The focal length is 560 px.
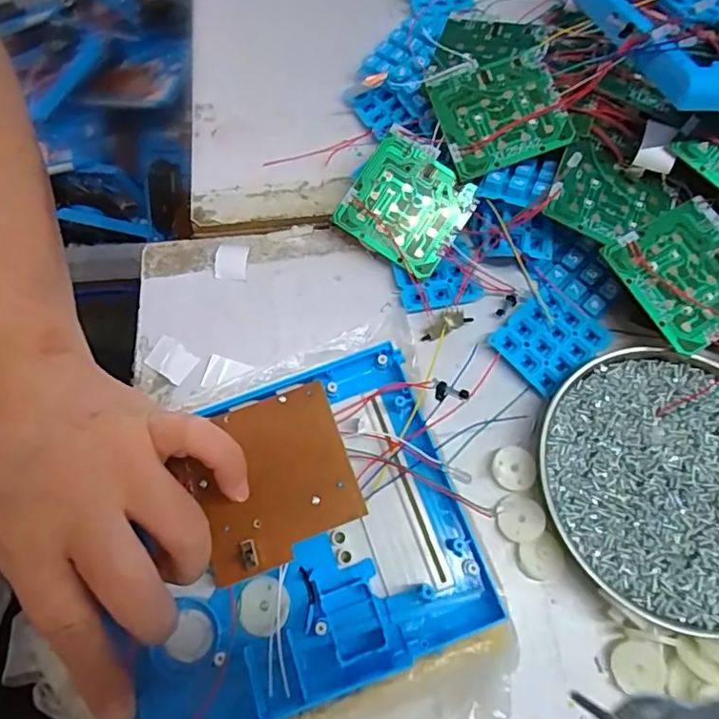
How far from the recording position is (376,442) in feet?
0.92

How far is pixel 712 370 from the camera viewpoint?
32.2 centimetres

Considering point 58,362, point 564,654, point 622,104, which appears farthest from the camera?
point 622,104

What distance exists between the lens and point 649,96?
32.2 cm

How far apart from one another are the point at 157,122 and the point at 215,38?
262 mm

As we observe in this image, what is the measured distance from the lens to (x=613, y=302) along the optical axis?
0.35m

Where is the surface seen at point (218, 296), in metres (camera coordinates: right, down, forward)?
(-0.090, -0.042, 0.354)

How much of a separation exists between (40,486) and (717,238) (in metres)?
0.36

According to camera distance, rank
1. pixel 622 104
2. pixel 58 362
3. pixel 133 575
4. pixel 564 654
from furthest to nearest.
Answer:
pixel 622 104
pixel 564 654
pixel 58 362
pixel 133 575

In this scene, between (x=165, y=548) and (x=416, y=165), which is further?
(x=416, y=165)

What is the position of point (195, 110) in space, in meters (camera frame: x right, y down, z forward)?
(-0.121, -0.185, 0.395)

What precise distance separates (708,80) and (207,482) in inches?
12.59

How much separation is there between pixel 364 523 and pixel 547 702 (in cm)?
11.9

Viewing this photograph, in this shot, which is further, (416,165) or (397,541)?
(416,165)

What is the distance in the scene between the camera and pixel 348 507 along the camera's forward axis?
26.7cm

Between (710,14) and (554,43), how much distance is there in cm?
8.6

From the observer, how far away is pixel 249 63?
560 mm

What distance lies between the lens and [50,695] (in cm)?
25.4

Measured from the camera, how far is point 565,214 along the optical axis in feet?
1.05

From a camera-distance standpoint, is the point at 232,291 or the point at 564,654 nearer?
the point at 564,654

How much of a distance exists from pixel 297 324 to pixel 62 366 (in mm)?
136

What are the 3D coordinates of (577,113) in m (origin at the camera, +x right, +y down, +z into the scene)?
(0.132, -0.150, 0.331)

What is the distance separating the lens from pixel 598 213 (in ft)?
1.06
